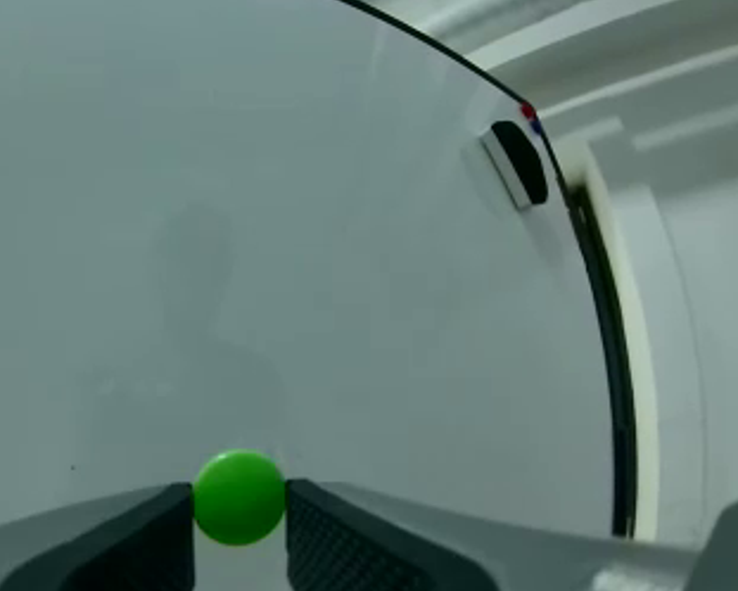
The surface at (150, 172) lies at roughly 18.2 cm from the camera.
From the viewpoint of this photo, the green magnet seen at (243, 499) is 9.2 cm away.
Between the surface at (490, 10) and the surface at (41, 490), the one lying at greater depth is the surface at (490, 10).
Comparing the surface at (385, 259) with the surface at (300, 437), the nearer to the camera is the surface at (300, 437).
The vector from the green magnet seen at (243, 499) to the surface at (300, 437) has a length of 11.1 cm.
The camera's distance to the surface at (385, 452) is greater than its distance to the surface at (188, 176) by 4.1 cm.
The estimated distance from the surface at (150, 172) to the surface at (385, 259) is 18.1 cm.
